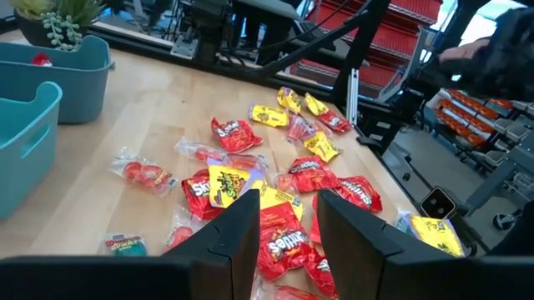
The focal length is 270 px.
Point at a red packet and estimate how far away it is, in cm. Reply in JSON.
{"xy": [234, 133], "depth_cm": 42.8}
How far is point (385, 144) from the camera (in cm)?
85.5
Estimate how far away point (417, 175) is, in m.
2.512
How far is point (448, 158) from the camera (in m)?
3.137
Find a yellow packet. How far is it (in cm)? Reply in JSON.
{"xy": [271, 116], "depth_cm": 53.3}
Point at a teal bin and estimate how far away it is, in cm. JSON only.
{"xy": [21, 116], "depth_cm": 26.7}
